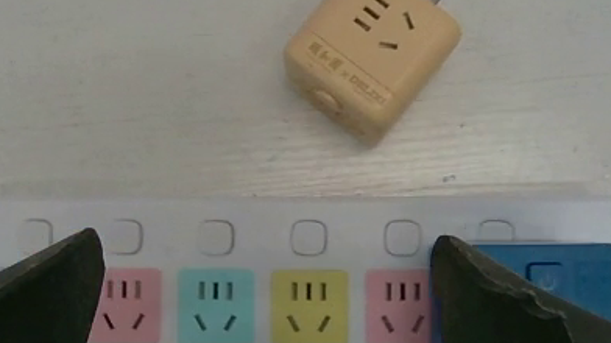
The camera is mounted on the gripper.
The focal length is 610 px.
Query: Scrolling through this picture from its upper end, which of the white power strip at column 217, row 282 or the tan cube-shaped plug do you come across first?
Result: the tan cube-shaped plug
Query: Reading the scene left to right like a line of text, which comes first, the white power strip or the tan cube-shaped plug?
Result: the white power strip
Query: If a vertical line is drawn on the image halfway between the white power strip and the tan cube-shaped plug, is the tan cube-shaped plug to its right or left?
Result: right
Query: If the photo is trimmed a little at a time from the bottom, which of the tan cube-shaped plug or the white power strip gets cut off first?
Result: the white power strip
